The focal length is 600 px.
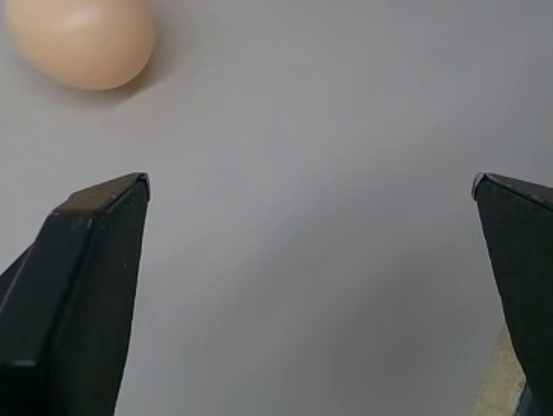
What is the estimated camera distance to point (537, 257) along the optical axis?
8.6cm

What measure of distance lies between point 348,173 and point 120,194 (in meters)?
0.101

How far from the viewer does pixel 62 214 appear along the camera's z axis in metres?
0.079

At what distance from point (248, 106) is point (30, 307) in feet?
0.429

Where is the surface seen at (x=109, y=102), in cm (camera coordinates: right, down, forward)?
(-5.4, -3.4, 18.9)

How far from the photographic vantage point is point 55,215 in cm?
7.9

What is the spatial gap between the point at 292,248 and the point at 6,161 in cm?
9.5

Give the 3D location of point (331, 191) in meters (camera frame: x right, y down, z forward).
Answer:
(0.016, -0.005, 0.177)

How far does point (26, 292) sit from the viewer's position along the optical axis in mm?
66

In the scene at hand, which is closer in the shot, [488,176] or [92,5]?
[488,176]

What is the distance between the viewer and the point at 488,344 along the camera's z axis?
0.164 meters

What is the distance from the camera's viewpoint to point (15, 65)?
0.640ft

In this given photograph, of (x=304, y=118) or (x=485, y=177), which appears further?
(x=304, y=118)

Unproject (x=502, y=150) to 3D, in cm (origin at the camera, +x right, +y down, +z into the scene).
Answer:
(6.8, -1.7, 18.0)

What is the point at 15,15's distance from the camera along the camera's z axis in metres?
0.169

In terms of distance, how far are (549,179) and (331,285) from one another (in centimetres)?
7.2

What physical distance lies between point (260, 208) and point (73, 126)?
0.219 ft

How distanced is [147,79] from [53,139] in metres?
0.036

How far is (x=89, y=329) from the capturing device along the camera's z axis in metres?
0.071

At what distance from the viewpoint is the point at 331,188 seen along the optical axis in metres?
0.177

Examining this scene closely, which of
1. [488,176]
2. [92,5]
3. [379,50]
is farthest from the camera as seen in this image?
[379,50]

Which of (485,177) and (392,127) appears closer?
(485,177)

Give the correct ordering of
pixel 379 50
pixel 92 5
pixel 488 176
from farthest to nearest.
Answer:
pixel 379 50
pixel 92 5
pixel 488 176
